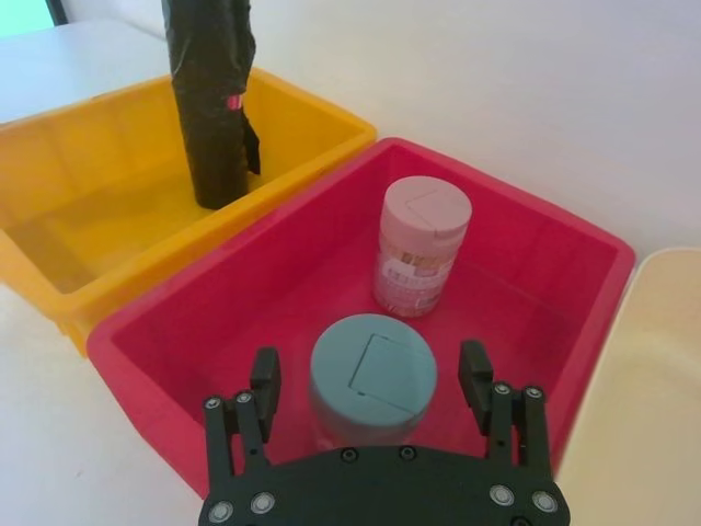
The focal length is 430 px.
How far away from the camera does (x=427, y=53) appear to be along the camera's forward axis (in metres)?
0.361

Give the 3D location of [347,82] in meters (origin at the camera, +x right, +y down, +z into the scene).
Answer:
(-0.005, -0.179, 0.427)

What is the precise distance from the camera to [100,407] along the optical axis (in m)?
0.225

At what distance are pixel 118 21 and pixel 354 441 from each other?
2.209 feet

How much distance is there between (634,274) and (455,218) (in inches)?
3.83

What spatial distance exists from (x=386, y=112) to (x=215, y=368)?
0.957 ft

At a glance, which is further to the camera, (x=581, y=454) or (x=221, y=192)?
(x=221, y=192)

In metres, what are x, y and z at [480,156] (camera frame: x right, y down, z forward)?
(0.113, -0.095, 0.381)

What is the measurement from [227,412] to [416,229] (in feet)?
0.424

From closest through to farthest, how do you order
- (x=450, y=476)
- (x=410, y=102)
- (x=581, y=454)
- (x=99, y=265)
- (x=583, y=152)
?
1. (x=450, y=476)
2. (x=581, y=454)
3. (x=99, y=265)
4. (x=583, y=152)
5. (x=410, y=102)

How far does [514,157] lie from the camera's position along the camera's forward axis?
0.363 metres

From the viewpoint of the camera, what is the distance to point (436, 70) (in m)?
0.364

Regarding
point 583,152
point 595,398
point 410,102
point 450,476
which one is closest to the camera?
point 450,476

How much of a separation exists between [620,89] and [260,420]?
312 mm

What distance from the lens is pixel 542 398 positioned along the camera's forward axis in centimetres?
14.5

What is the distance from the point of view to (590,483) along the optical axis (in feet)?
0.729

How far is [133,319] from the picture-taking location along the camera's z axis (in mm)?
186

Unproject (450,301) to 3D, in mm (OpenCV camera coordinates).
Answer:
(67, 27, 295)

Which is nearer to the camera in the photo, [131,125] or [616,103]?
[616,103]

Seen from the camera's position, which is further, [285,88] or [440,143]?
[440,143]

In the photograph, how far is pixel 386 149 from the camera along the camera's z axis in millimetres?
298

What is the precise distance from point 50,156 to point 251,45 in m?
0.165

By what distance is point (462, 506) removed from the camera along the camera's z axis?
98mm
